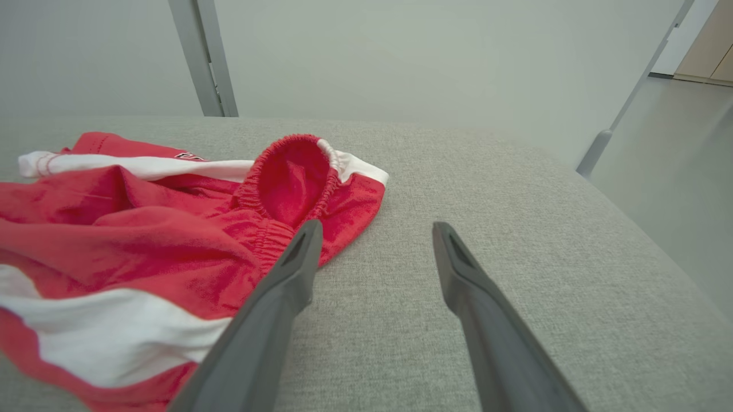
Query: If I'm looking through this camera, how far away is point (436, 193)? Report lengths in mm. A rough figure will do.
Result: 244 mm
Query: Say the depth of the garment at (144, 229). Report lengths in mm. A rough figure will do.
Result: 107 mm
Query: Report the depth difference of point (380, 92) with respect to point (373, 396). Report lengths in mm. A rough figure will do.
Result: 494 mm
